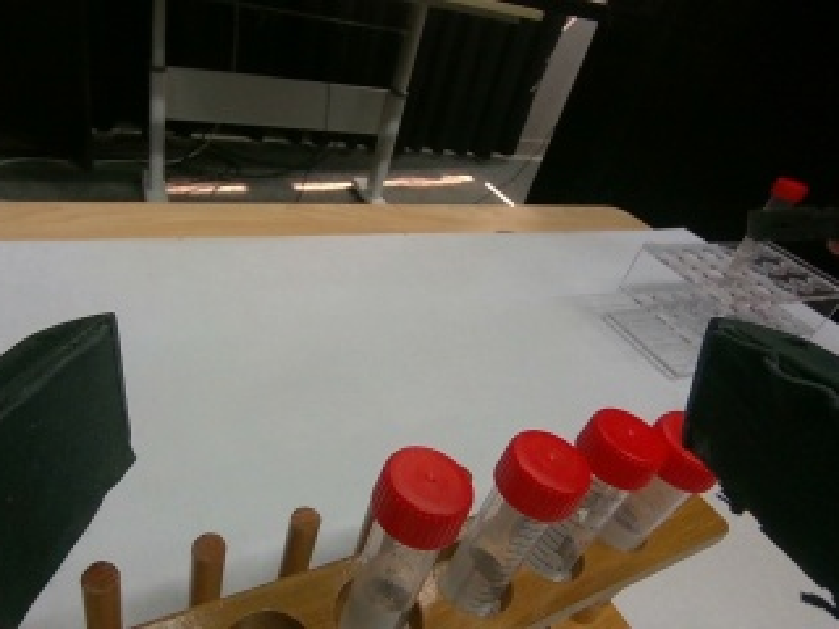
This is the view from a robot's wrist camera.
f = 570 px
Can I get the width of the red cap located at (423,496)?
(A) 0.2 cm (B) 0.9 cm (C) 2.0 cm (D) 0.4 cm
C
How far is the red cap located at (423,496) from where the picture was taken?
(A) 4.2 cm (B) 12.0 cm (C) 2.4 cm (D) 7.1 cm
B
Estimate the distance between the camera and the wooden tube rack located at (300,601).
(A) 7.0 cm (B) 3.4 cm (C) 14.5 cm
C
